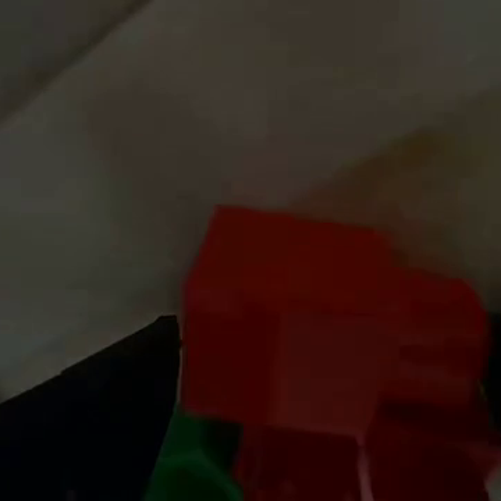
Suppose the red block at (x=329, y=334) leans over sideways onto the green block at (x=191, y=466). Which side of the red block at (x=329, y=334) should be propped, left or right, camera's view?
Left
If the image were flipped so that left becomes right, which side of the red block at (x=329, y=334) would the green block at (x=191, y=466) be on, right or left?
Right
